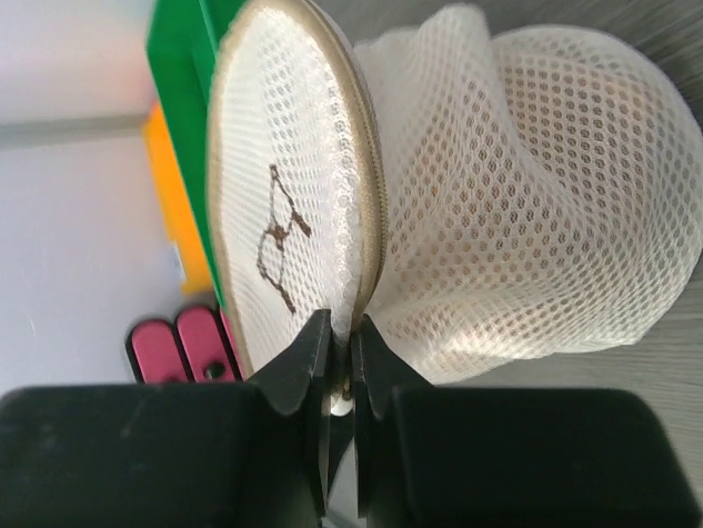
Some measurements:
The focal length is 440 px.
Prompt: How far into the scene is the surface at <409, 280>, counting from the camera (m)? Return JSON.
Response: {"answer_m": 0.154}

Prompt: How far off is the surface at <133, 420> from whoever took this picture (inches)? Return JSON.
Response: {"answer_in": 1.3}

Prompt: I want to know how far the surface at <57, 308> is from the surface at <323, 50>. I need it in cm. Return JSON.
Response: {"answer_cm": 76.5}

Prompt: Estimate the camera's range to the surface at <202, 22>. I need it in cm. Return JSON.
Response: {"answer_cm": 52.4}

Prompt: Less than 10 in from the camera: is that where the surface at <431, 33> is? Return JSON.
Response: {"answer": true}

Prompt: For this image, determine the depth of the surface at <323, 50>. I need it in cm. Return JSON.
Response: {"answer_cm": 12.6}

